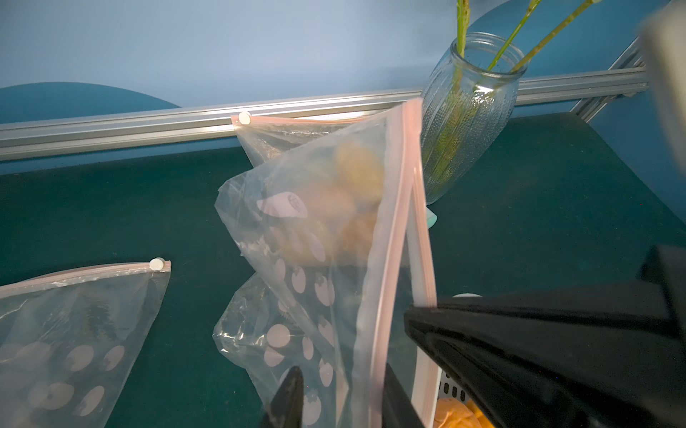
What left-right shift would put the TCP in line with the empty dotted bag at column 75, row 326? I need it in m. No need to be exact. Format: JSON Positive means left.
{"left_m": 0.29}

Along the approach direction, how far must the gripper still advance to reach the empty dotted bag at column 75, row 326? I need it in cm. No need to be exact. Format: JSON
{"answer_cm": 12}

